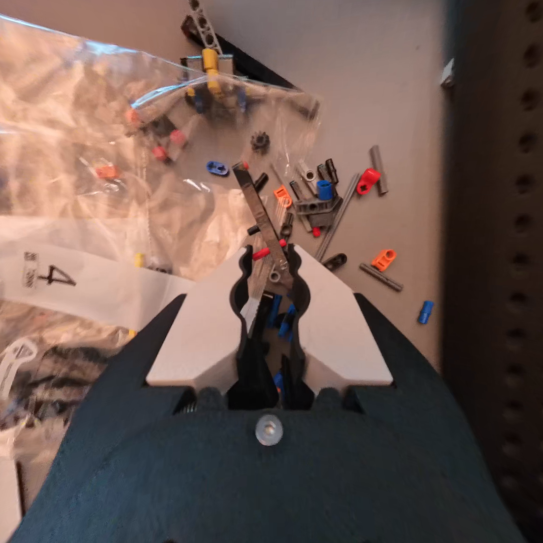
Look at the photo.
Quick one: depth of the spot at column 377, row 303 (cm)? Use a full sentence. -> The depth of the spot at column 377, row 303 is 16.0 cm.
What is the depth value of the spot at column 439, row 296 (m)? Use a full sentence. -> From where the picture was taken, the spot at column 439, row 296 is about 0.156 m away.
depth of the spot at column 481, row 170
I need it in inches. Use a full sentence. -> The distance from the camera to the spot at column 481, row 170 is 5.2 in.
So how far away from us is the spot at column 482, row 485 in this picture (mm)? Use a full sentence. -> The camera sees the spot at column 482, row 485 at a depth of 45 mm.
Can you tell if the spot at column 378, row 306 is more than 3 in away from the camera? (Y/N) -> Y.
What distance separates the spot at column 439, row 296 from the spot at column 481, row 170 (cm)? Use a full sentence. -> Taking depth into account, the spot at column 439, row 296 and the spot at column 481, row 170 are 7.9 cm apart.
